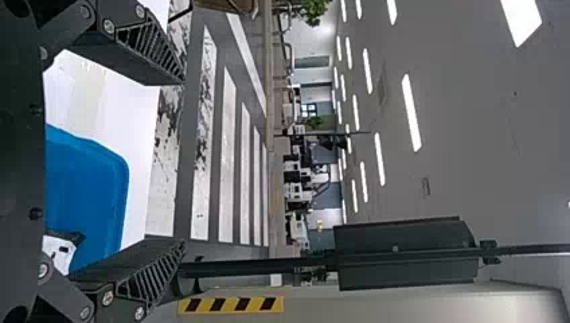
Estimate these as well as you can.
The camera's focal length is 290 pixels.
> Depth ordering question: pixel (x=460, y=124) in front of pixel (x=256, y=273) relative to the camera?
no
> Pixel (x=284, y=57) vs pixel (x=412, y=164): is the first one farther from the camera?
yes
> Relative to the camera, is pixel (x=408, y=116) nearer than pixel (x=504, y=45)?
no
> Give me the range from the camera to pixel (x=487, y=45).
2.66 m
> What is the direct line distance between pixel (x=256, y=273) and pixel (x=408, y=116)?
4.11 m
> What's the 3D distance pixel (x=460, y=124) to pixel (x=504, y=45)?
0.96 m
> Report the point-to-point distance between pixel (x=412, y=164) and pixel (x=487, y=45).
2.37 m
